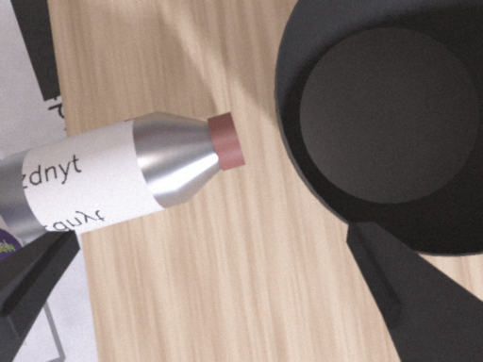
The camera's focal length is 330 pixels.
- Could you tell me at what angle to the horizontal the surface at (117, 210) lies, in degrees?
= 53
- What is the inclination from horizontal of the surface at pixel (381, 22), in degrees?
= 60
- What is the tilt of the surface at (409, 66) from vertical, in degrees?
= 90
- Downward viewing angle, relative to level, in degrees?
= 88
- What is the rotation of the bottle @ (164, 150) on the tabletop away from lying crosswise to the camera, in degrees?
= 16
